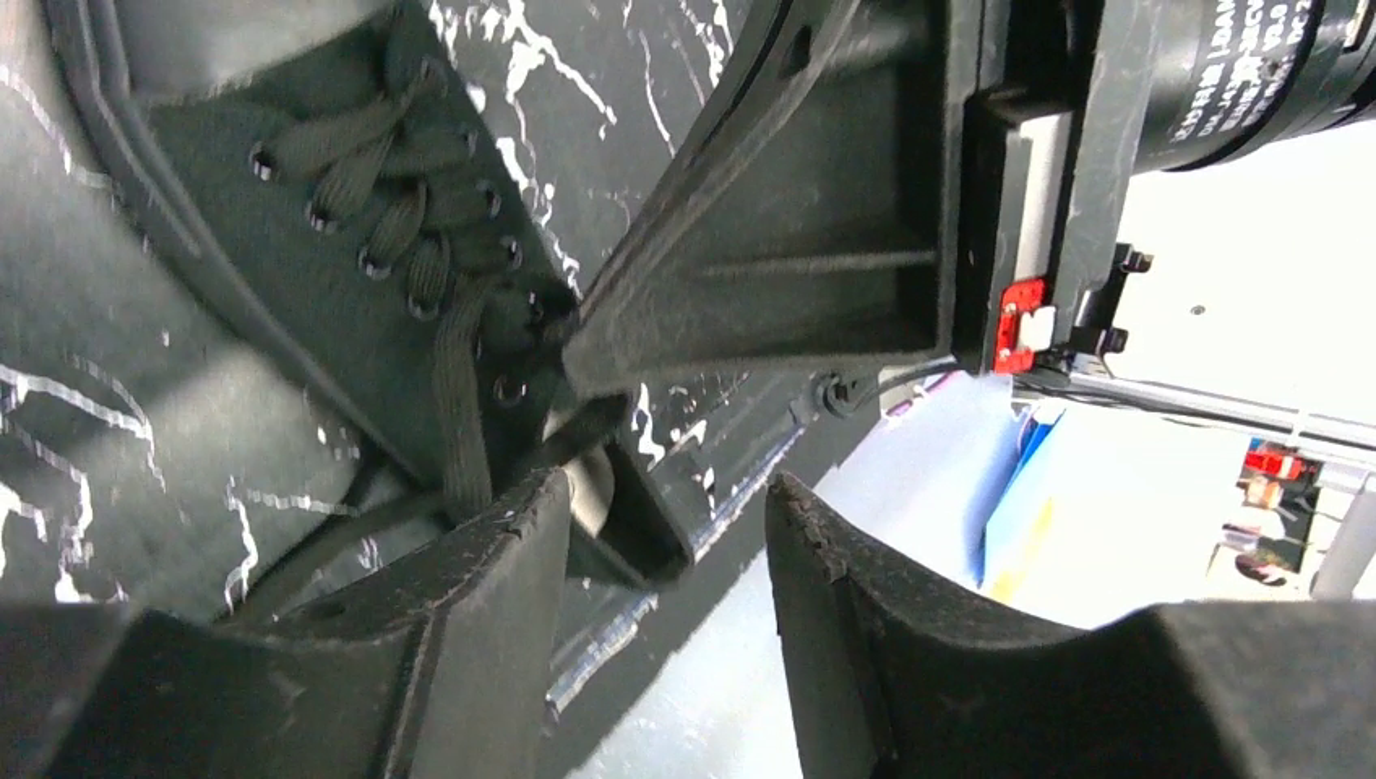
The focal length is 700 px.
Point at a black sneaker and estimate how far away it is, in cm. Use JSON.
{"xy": [284, 122], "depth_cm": 16.2}
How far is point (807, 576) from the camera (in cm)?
9.8
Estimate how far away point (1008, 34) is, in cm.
11.0
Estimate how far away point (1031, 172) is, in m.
0.114
